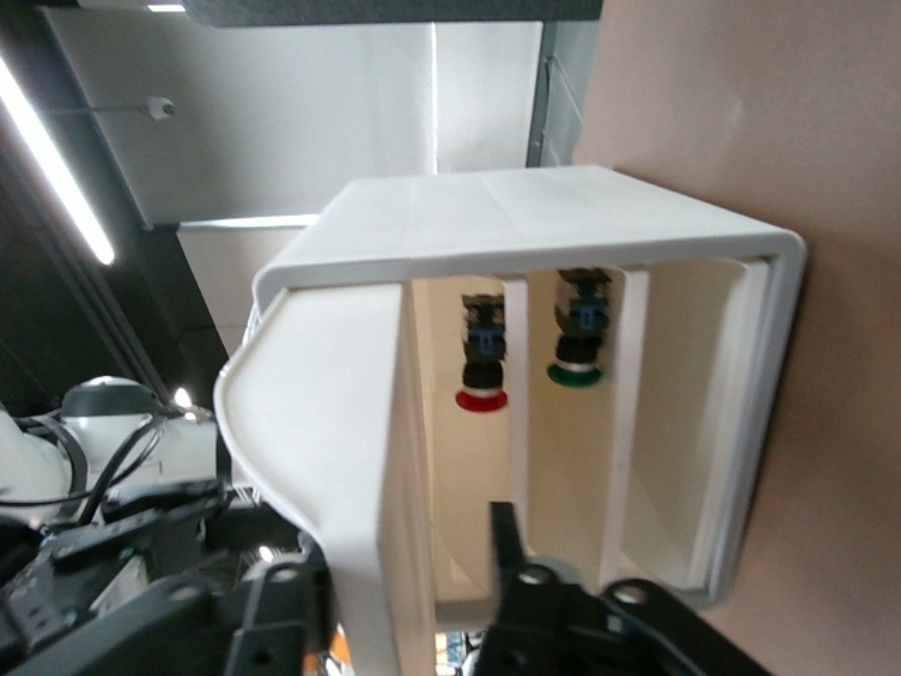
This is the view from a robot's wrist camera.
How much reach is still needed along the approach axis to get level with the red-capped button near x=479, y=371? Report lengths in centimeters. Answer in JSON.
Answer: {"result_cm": 21.3}
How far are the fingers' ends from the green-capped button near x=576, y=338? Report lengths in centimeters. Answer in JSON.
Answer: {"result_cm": 23.6}
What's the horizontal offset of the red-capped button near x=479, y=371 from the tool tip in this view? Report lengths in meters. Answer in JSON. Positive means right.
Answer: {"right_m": 0.027}
